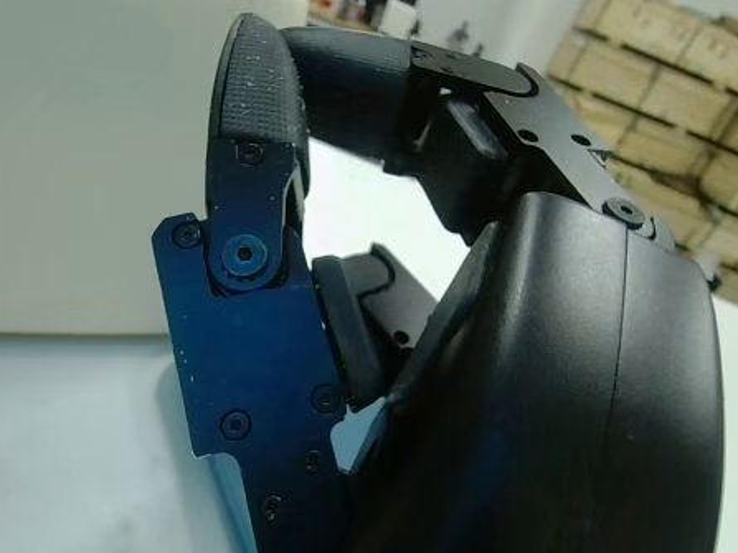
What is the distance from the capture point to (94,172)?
0.185 m

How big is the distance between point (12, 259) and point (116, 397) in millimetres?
65

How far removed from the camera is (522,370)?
0.185ft

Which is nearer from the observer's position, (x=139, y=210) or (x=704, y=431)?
(x=704, y=431)

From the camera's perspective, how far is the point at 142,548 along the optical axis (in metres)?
0.155

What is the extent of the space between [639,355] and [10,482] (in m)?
0.188

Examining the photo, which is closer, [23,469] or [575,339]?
[575,339]

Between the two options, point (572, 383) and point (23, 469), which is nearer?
point (572, 383)

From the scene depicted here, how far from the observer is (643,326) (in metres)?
0.064

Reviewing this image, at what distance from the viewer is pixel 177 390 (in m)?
0.215

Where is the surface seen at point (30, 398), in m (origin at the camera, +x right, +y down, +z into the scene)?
(-0.128, 0.046, 0.185)

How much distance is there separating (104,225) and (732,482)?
0.389 metres

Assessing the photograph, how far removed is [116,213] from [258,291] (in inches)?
5.97

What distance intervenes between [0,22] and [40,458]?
0.456ft

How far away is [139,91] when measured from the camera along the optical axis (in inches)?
6.98

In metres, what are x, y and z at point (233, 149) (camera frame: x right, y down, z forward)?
(-0.020, -0.018, 0.074)

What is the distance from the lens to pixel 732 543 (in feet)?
0.863

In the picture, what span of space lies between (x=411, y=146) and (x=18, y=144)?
14.1 cm

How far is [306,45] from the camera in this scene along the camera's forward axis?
0.097 m

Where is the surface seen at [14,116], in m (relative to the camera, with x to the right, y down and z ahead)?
(-0.116, -0.052, 0.165)

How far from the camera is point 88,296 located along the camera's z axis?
208 millimetres
